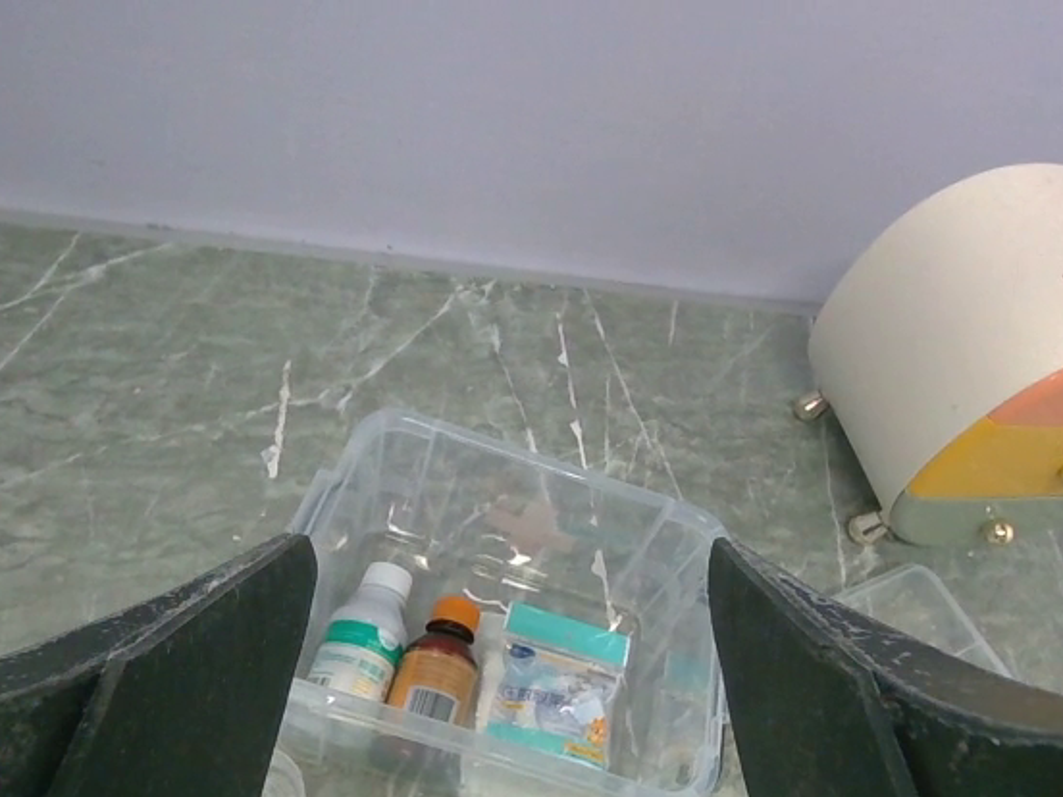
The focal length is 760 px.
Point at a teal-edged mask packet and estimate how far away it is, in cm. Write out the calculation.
Pixel: (559, 690)
Edges: (503, 674), (612, 694)
Span in pixels = sqrt((612 - 503)^2 + (694 - 674)^2) = 111 px
Physical span ≈ 6.6 cm
Depth = focal length * physical span / span in pixels = 760 * 6.6 / 111 = 45.2 cm
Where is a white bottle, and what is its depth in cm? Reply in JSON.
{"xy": [364, 624], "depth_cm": 41.6}
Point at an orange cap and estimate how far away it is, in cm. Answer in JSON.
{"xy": [457, 611], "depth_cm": 44.5}
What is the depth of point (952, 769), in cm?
6.4
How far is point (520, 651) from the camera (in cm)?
45.2
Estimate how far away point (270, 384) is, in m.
0.548
